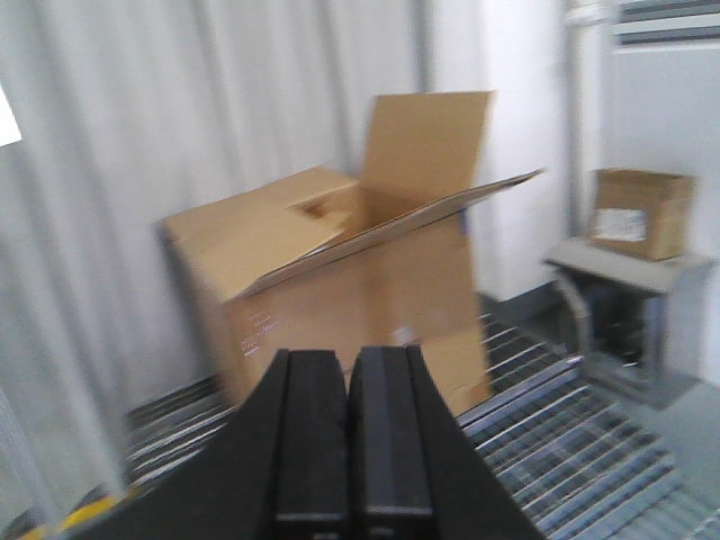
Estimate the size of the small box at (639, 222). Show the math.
Physical span ≈ 19.8 cm
Edge pixels: (636, 255), (646, 172)
Apparent span = sqrt((646 - 636)^2 + (255 - 172)^2) = 84 px
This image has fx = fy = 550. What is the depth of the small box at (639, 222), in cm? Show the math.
Distance = focal length * physical span / apparent span = 550 * 19.8 / 84 = 129.6 cm
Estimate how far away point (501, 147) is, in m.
1.618
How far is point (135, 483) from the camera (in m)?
1.140
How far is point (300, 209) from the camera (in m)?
1.327
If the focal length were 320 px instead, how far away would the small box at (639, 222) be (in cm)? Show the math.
Distance = focal length * physical span / apparent span = 320 * 19.8 / 84 = 75.4 cm
